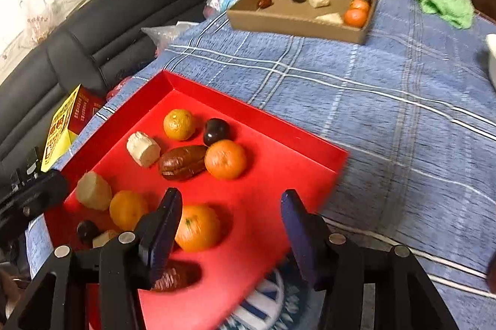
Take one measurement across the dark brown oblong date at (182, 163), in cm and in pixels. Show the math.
Real size ≈ 2.9 cm
Edges: (181, 146), (184, 179)
Apparent size = √((184 - 181)² + (179 - 146)²) = 33 px
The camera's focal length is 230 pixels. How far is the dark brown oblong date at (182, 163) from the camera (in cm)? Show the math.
Distance from the camera = focal length · real size / apparent size = 230 · 2.9 / 33 = 20.2 cm
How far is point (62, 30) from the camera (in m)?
0.781
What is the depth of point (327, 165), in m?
0.171
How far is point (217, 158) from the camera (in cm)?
17.8
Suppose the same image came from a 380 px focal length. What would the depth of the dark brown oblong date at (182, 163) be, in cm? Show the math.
Distance from the camera = focal length · real size / apparent size = 380 · 2.9 / 33 = 33.4 cm
